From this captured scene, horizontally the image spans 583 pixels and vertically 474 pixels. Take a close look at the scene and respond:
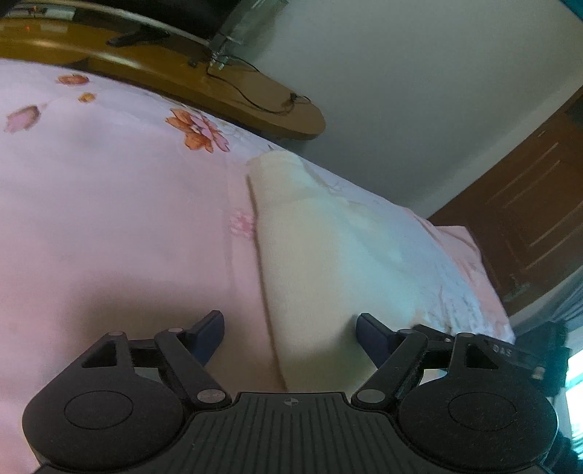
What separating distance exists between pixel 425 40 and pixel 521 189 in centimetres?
103.7

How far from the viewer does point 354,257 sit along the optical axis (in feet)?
0.55

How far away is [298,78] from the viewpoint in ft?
2.81

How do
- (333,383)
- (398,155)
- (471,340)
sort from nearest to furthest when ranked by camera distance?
(471,340)
(333,383)
(398,155)

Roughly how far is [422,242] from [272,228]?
418 millimetres

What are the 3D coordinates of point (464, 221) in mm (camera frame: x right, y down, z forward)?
(1084, -194, 1472)

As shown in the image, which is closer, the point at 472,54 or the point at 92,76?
the point at 92,76

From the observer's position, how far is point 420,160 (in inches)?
52.59

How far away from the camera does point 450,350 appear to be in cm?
8.2

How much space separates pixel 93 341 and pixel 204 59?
741 millimetres

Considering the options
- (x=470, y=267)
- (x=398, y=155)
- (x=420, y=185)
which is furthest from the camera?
(x=420, y=185)

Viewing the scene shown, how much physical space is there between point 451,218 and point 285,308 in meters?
1.75

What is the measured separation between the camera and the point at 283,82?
861mm

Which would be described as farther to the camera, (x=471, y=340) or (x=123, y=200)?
(x=123, y=200)

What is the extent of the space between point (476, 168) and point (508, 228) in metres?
0.44

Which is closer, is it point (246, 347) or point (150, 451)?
point (150, 451)

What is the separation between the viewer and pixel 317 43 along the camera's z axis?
74.8 cm

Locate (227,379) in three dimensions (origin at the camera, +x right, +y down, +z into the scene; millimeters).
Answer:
(-32, 63, 123)

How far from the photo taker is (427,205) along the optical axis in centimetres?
166.4

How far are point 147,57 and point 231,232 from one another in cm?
52.6

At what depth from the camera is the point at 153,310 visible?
118 mm

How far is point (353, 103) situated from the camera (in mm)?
989

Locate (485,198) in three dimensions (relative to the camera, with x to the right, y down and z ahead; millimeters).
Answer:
(1196, -331, 1363)
